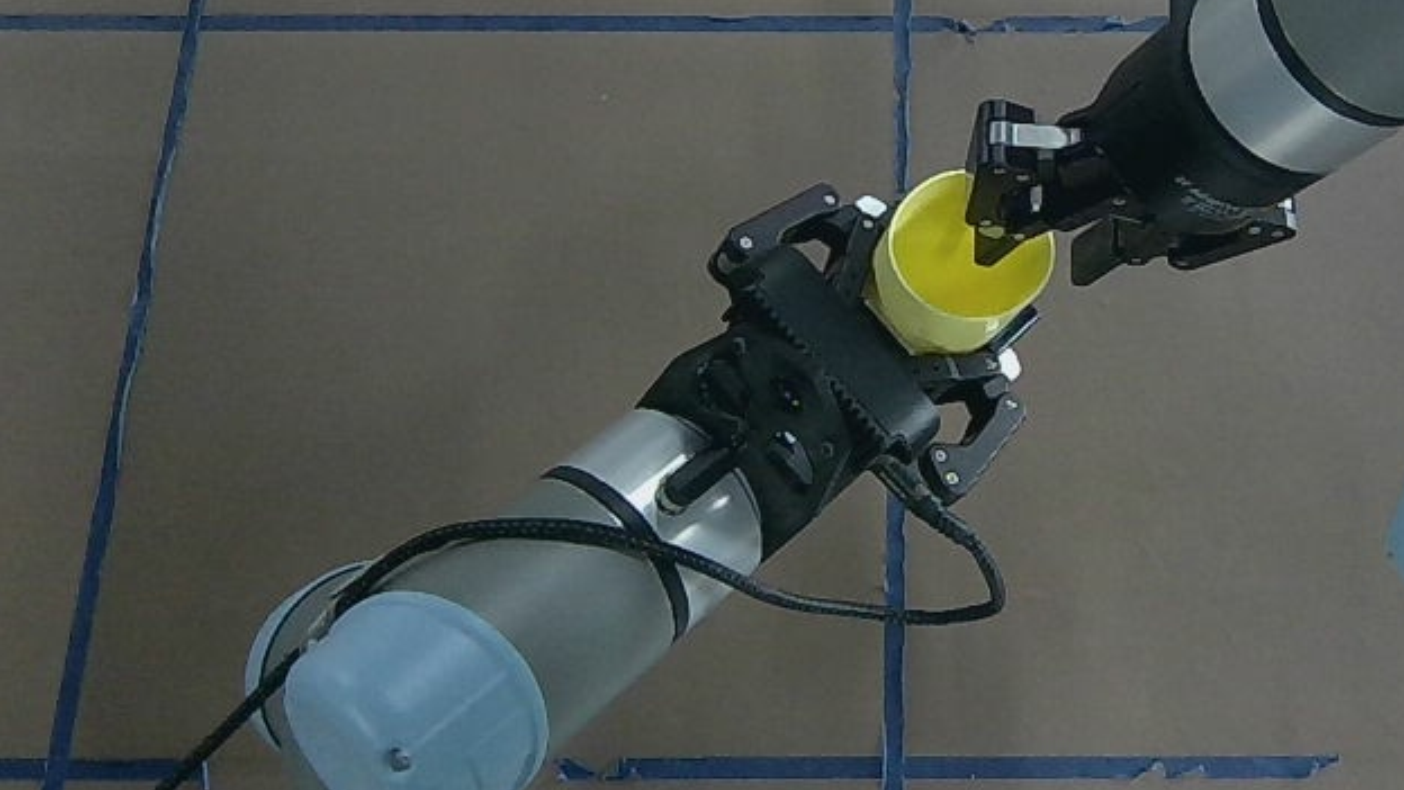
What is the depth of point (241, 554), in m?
0.79
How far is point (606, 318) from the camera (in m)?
0.83
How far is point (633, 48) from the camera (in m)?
0.89
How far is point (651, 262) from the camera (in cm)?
84.8
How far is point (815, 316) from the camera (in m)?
0.53
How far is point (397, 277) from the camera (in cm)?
84.1
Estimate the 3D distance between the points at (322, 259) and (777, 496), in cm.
40.7
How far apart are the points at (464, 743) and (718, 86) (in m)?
0.47
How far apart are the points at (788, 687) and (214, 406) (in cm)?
33.3
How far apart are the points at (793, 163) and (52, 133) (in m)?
0.41
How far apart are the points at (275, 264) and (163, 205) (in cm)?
7.4
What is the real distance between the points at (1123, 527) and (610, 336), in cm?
28.4
